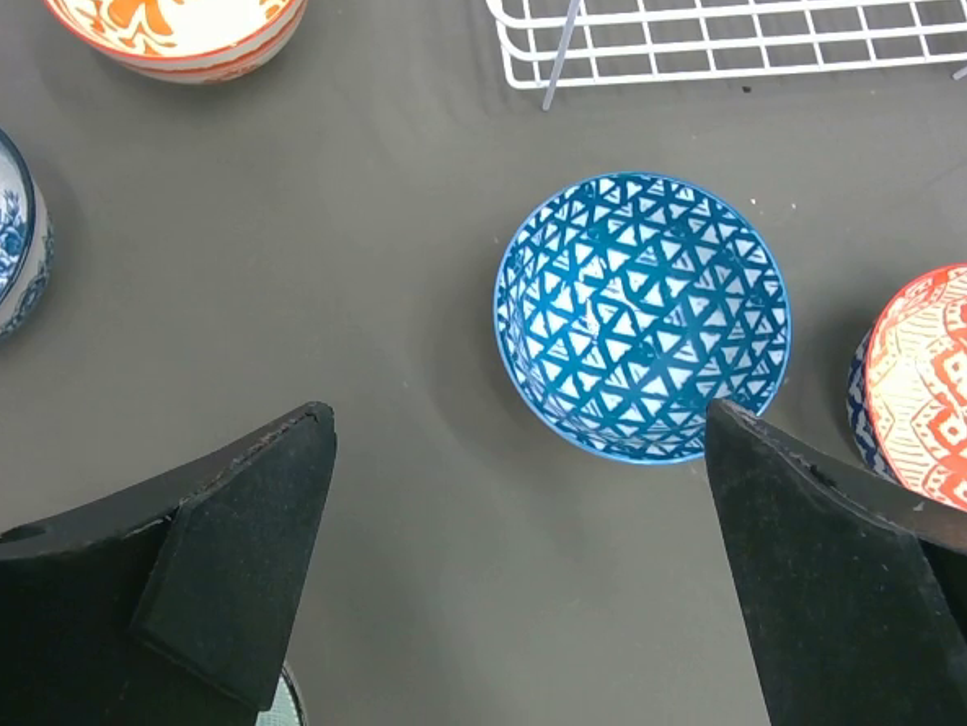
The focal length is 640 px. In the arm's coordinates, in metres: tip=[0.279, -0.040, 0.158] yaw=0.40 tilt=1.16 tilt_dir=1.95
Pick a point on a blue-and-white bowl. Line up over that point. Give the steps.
Blue-and-white bowl: pixel (2, 237)
Spot straight below the gripper: (506, 467)
Gap right in the image ≈ -0.225 m
Gap up in the image ≈ 0.096 m
Image right, in the arm's axes = (cos(yaw), sin(yaw)) = (cos(0.40), sin(0.40)) = (0.921, 0.389)
Image up, in the arm's axes = (-sin(yaw), cos(yaw)) = (-0.389, 0.921)
Move = gap right × image right + gap up × image up = -0.225 × (0.921, 0.389) + 0.096 × (-0.389, 0.921) = (-0.245, 0.001) m
Goal = tip + move = (0.279, -0.040) + (-0.245, 0.001) = (0.034, -0.039) m
Length of the move = √((-0.245)² + 0.001²) = 0.245 m
Lined up to begin with (within 0.02 m)? 0.245 ≥ 0.02, so no
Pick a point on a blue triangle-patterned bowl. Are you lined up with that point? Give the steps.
Blue triangle-patterned bowl: pixel (643, 315)
Spot straight below the gripper: (506, 467)
Gap right in the image ≈ 0.062 m
Gap up in the image ≈ 0.068 m
Image right, in the arm's axes = (cos(yaw), sin(yaw)) = (cos(0.40), sin(0.40)) = (0.921, 0.389)
Image up, in the arm's axes = (-sin(yaw), cos(yaw)) = (-0.389, 0.921)
Move = gap right × image right + gap up × image up = 0.062 × (0.921, 0.389) + 0.068 × (-0.389, 0.921) = (0.031, 0.087) m
Goal = tip + move = (0.279, -0.040) + (0.031, 0.087) = (0.310, 0.047) m
Length of the move = √(0.031² + 0.087²) = 0.092 m
Lined up (within 0.02 m)? 0.092 ≥ 0.02, so no
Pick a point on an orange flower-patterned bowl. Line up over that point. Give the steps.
Orange flower-patterned bowl: pixel (175, 5)
Spot straight below the gripper: (506, 467)
Gap right in the image ≈ -0.165 m
Gap up in the image ≈ 0.219 m
Image right, in the arm's axes = (cos(yaw), sin(yaw)) = (cos(0.40), sin(0.40)) = (0.921, 0.389)
Image up, in the arm's axes = (-sin(yaw), cos(yaw)) = (-0.389, 0.921)
Move = gap right × image right + gap up × image up = -0.165 × (0.921, 0.389) + 0.219 × (-0.389, 0.921) = (-0.237, 0.138) m
Goal = tip + move = (0.279, -0.040) + (-0.237, 0.138) = (0.042, 0.098) m
Length of the move = √((-0.237)² + 0.138²) = 0.274 m
Lined up to begin with (within 0.02 m)? 0.274 ≥ 0.02, so no
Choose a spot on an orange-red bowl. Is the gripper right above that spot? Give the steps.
Orange-red bowl: pixel (958, 392)
Spot straight below the gripper: (506, 467)
Gap right in the image ≈ 0.212 m
Gap up in the image ≈ 0.034 m
Image right, in the arm's axes = (cos(yaw), sin(yaw)) = (cos(0.40), sin(0.40)) = (0.921, 0.389)
Image up, in the arm's axes = (-sin(yaw), cos(yaw)) = (-0.389, 0.921)
Move = gap right × image right + gap up × image up = 0.212 × (0.921, 0.389) + 0.034 × (-0.389, 0.921) = (0.182, 0.114) m
Goal = tip + move = (0.279, -0.040) + (0.182, 0.114) = (0.461, 0.074) m
Length of the move = √(0.182² + 0.114²) = 0.215 m
Lined up (within 0.02 m)? 0.215 ≥ 0.02, so no
